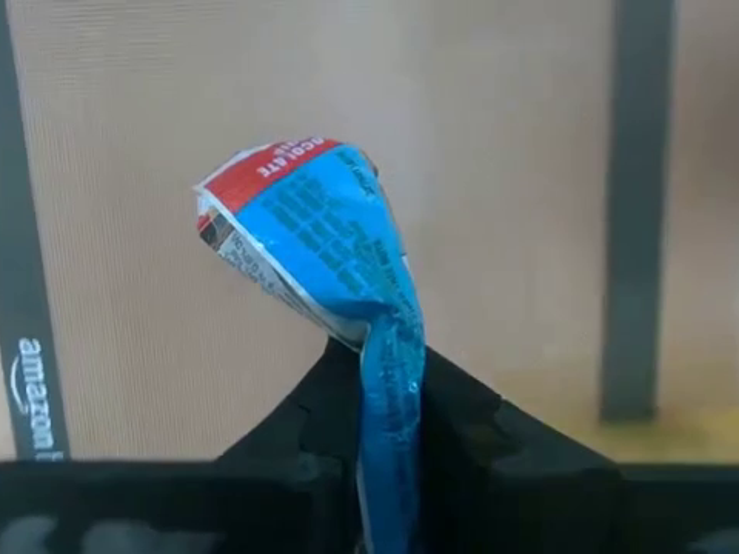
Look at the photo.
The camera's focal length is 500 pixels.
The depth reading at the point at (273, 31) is 19.9 cm.
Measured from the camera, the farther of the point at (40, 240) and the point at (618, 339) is the point at (618, 339).
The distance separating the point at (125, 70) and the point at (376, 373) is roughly 18.2 cm.
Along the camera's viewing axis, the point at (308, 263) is 8.5 cm out.
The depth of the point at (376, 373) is 8.0 cm.
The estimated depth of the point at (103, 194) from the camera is 19.9 cm.
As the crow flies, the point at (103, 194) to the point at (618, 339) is 23.8 cm.
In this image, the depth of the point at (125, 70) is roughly 19.3 cm.
